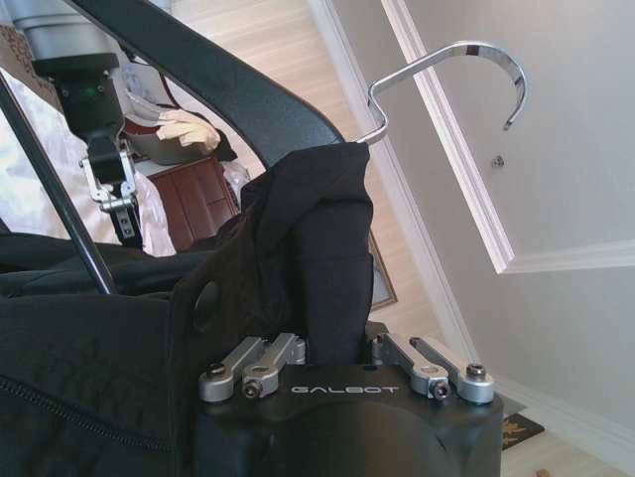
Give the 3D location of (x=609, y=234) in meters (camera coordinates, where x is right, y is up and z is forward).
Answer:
(1.489, 0.035, 1.929)

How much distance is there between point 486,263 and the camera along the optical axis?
9.657 ft

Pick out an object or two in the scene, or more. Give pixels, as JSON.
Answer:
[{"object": "clothes hanger", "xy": [259, 94]}]

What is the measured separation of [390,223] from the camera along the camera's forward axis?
12.621ft

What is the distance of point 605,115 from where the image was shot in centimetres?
173.0

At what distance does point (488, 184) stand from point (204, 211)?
86.98 inches

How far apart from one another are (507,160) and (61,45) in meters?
2.635

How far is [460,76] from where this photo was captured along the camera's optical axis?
261.0cm

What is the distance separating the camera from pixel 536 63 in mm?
1983

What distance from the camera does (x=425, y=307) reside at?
12.369ft

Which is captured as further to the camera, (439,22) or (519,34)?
(439,22)

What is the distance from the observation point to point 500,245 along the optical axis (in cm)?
282.7

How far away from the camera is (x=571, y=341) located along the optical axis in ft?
7.640

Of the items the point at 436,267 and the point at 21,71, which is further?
the point at 436,267

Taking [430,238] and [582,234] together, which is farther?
[430,238]

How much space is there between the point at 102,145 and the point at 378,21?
3456mm

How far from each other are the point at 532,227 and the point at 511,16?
1.236 meters

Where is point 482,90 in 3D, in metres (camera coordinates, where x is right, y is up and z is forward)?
(1.080, 0.955, 2.454)
